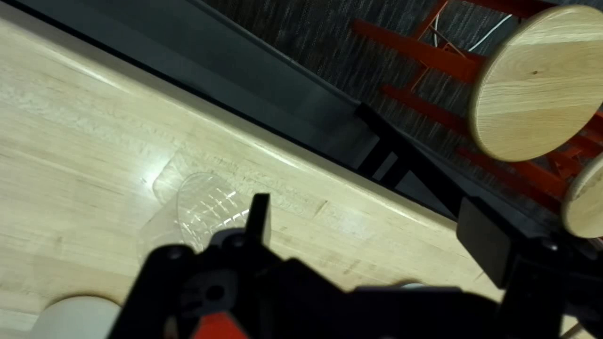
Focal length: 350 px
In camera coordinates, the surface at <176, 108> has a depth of 26.6 centimeters.
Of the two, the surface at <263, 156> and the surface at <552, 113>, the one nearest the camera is the surface at <263, 156>.
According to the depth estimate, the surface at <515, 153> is 81.5 centimeters from the camera.
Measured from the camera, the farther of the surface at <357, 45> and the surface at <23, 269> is the surface at <357, 45>.
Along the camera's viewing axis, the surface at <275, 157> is 30.8 centimeters out.
